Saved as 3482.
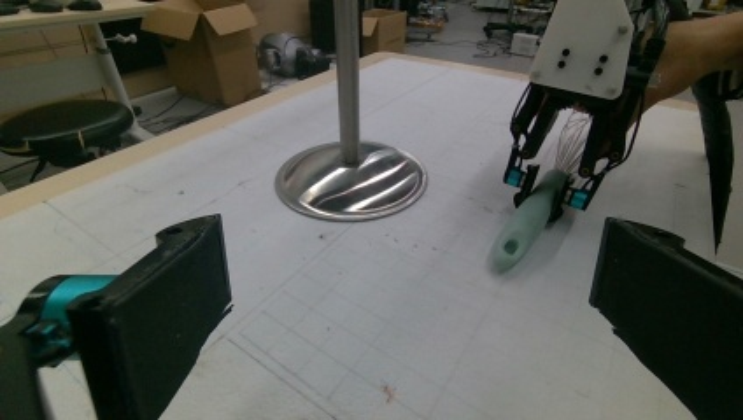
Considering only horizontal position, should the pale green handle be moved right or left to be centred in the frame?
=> Left
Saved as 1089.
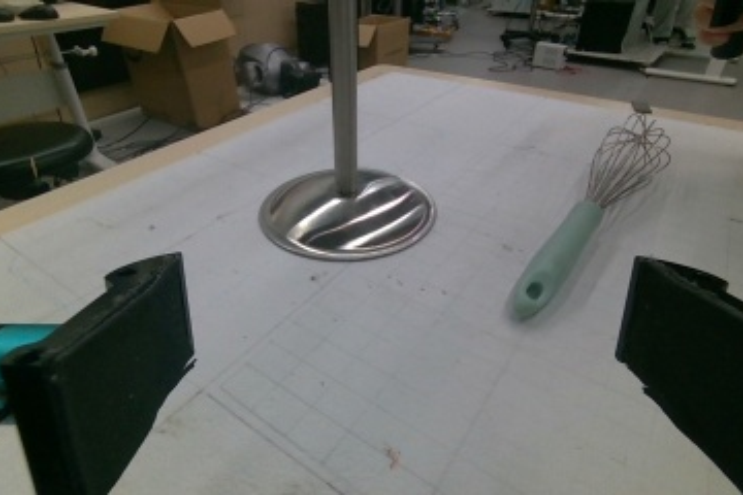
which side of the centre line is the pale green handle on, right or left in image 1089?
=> Right
